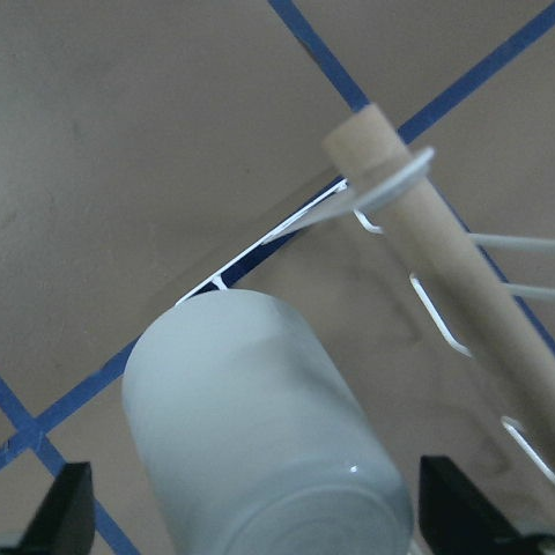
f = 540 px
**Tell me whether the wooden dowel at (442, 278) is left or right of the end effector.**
Compared with the jaws, the wooden dowel at (442, 278) is off to the right.

